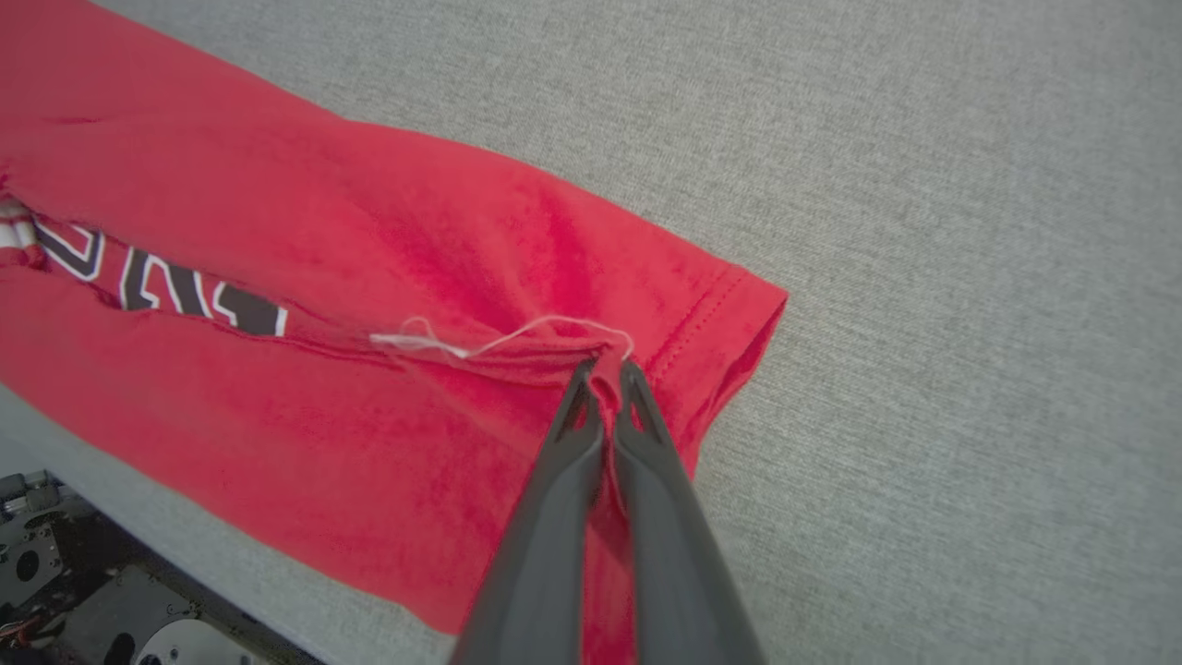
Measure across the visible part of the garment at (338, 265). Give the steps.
Actual size ≈ 13.2 cm
Edge pixels: (216, 513), (405, 131)
Apparent size = √((405 − 216)² + (513 − 131)²) = 426 px
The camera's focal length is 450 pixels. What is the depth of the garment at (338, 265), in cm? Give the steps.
Distance = focal length × actual size ÷ apparent size = 450 × 13.2 ÷ 426 = 13.9 cm
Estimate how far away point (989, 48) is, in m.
0.144
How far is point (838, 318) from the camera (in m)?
0.130
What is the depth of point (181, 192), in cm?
14.6
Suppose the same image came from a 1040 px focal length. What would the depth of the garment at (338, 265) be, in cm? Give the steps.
Distance = focal length × actual size ÷ apparent size = 1040 × 13.2 ÷ 426 = 32.2 cm
